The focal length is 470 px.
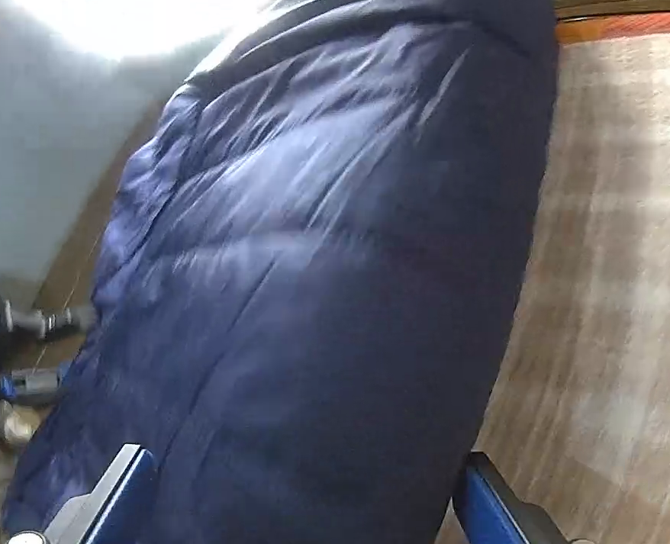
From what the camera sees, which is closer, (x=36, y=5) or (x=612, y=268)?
(x=612, y=268)

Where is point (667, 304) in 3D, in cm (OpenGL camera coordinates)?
(10.0, -0.7, -11.7)

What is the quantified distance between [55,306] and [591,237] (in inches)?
84.14

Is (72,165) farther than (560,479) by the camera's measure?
Yes

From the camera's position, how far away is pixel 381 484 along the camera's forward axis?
0.108 meters

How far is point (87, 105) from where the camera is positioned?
2144 mm

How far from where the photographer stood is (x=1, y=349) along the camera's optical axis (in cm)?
27.3

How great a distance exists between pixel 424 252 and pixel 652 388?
0.255ft

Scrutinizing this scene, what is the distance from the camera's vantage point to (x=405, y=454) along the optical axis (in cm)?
11.1

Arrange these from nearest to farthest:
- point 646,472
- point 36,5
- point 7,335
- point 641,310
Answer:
point 646,472 < point 641,310 < point 7,335 < point 36,5

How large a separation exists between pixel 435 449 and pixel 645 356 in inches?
2.71

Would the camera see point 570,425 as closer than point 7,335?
Yes

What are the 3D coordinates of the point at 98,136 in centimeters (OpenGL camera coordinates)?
(-122.7, 74.4, -220.6)

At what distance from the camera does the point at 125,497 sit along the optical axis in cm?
9.0

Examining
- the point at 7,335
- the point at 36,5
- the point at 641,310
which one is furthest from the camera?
the point at 36,5

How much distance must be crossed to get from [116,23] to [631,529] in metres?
0.559

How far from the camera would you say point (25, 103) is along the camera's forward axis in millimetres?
1894

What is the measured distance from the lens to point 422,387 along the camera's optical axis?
0.117m

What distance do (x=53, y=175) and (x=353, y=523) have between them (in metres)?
2.458

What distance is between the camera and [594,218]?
14.7cm

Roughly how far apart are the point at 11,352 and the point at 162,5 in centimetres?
36.5

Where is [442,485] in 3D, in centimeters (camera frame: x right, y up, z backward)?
(2.9, -5.5, -11.3)

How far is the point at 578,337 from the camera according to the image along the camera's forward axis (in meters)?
0.134
